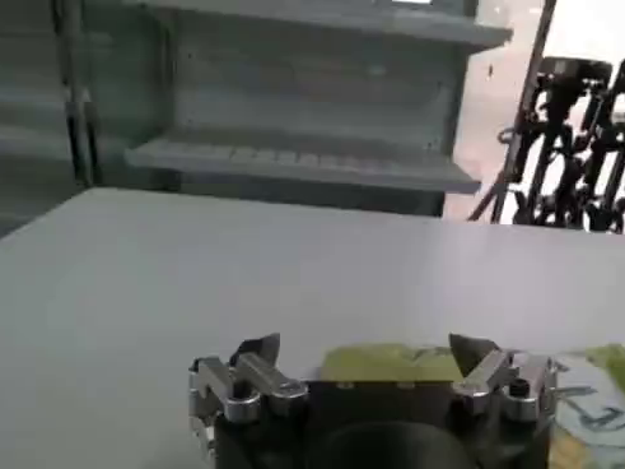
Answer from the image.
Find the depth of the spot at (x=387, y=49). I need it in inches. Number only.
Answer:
50.8
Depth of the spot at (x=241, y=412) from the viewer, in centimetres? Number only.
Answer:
12.7
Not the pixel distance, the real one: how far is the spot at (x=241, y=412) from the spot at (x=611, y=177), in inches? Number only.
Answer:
57.3
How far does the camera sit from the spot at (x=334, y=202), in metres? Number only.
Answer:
1.443
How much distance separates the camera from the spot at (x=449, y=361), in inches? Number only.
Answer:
12.5
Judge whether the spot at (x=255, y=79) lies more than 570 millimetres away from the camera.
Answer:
yes
